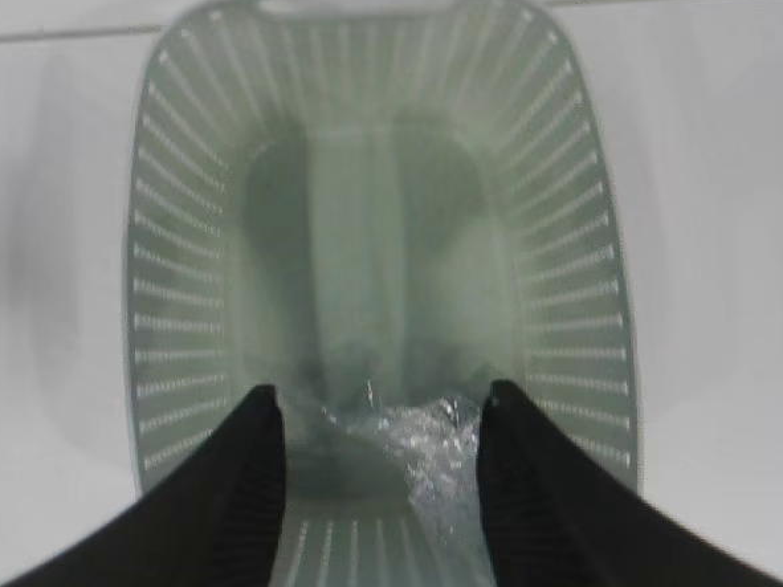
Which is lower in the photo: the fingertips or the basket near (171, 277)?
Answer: the fingertips
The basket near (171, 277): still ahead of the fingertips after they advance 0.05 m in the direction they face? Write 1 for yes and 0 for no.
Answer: 1
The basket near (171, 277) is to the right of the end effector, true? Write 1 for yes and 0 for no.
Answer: 0
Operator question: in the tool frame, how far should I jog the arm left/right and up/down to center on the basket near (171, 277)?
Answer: 0.073 m left and 0.028 m down
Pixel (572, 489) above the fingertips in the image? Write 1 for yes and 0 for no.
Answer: 0
